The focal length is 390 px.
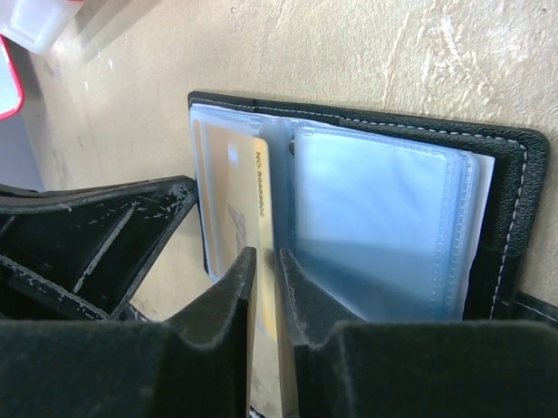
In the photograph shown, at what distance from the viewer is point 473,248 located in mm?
97

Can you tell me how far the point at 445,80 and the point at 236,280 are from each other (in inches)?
2.93

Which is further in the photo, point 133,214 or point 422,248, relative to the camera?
point 133,214

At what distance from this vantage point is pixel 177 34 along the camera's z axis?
0.192 metres

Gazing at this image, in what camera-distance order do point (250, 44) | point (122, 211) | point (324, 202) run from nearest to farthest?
point (324, 202)
point (250, 44)
point (122, 211)

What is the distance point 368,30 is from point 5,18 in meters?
0.278

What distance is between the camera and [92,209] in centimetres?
18.4

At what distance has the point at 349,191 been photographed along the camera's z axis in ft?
0.398

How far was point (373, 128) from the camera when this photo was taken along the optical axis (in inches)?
4.51

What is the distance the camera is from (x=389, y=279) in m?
0.117

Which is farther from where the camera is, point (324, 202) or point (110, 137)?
point (110, 137)

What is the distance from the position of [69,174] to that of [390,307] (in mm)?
468

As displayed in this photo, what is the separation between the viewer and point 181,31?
0.188 metres

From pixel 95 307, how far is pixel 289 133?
0.122 metres

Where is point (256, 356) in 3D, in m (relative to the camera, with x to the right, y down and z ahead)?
(-0.013, 0.085, 0.225)

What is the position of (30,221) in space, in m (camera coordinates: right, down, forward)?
(-0.111, 0.005, 0.172)

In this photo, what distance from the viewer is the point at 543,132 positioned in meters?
0.087

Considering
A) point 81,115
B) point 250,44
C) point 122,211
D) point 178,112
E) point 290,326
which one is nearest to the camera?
point 290,326

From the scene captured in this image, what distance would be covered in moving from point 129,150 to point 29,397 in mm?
281

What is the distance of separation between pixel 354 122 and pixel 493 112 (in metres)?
0.038

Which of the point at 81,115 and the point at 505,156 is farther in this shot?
the point at 81,115

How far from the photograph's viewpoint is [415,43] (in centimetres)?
10.4

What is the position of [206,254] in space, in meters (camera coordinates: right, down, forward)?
(-0.041, 0.026, 0.222)
